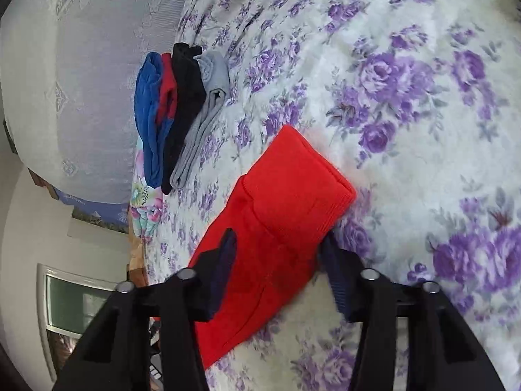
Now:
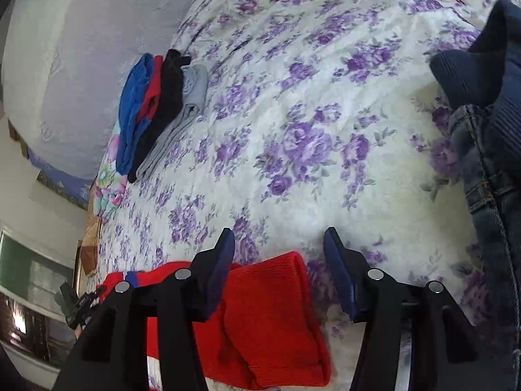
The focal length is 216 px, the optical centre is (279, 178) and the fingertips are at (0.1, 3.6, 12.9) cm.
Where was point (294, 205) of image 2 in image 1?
[409, 156]
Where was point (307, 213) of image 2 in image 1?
[430, 162]
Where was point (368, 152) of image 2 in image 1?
[484, 69]
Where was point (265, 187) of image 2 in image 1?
[355, 146]
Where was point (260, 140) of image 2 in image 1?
[324, 92]
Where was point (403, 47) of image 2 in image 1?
out of view
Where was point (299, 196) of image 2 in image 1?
[415, 142]
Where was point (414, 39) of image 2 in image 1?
out of view
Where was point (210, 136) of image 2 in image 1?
[249, 113]
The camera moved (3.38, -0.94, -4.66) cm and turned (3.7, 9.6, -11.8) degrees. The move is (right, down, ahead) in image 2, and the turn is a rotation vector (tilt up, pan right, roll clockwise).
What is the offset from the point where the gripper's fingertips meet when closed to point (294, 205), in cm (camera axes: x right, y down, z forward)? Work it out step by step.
In image 1: (409, 156)
Lens distortion: too large to triangulate
Depth by eye ≈ 13.3 cm
Right of the camera = (x − centre x) × depth / focal length = (294 − 279) × 13.3 / 216 = 0.9 cm
Down from the camera = (y − centre y) × depth / focal length = (205 − 178) × 13.3 / 216 = 1.7 cm
Offset = (right, down, depth) − fingertips = (0.9, 1.7, 13.3) − (0.1, 3.6, 12.9) = (0.8, -1.9, 0.4) cm
Between the fingers? no
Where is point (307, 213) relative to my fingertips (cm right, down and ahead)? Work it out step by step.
In image 1: (430, 162)
Lens distortion: too large to triangulate
Depth by eye ≈ 12.3 cm
Right of the camera = (x − centre x) × depth / focal length = (307 − 279) × 12.3 / 216 = 1.6 cm
Down from the camera = (y − centre y) × depth / focal length = (213 − 178) × 12.3 / 216 = 2.0 cm
Offset = (right, down, depth) − fingertips = (1.6, 2.0, 12.3) − (0.1, 3.6, 12.9) = (1.5, -1.6, -0.6) cm
Between the fingers? maybe
